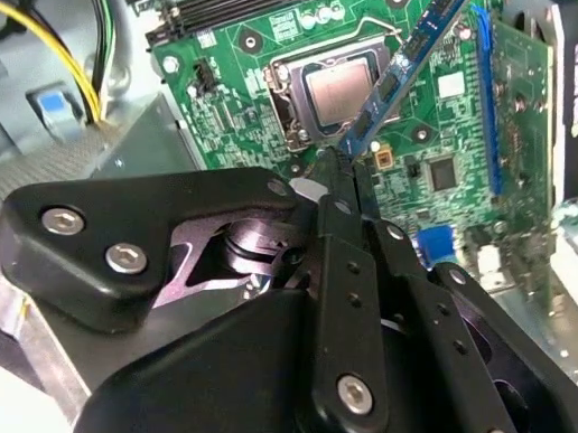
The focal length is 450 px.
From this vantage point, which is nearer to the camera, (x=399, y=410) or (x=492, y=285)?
(x=399, y=410)

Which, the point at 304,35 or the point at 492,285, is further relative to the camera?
the point at 492,285

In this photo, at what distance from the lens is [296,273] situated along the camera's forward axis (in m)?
0.106

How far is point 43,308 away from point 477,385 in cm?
7.5

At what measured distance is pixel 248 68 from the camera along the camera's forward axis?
0.230 m

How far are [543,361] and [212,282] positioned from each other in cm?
8.0

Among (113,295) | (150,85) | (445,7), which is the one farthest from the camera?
(150,85)

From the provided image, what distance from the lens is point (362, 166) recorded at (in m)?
0.161

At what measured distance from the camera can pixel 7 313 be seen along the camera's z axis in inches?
3.12

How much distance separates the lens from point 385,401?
6.7cm

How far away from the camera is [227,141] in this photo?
254mm

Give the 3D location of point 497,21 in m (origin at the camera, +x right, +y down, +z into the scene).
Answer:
(0.093, -0.087, 0.190)

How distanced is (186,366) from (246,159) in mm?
202

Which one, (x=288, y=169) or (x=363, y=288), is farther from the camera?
(x=288, y=169)

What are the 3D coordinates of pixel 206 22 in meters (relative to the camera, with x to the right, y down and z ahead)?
(-0.040, -0.095, 0.215)

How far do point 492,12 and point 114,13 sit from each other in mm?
189

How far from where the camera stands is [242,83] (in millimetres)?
235

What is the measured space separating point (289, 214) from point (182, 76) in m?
0.148

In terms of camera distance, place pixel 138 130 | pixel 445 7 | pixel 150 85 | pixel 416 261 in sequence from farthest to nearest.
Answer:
pixel 150 85, pixel 138 130, pixel 445 7, pixel 416 261

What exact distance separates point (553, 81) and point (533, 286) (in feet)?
0.403

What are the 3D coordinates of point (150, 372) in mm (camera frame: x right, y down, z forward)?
(-19, 22, 63)

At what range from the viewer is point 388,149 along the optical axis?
247mm

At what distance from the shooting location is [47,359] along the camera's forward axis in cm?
7.3
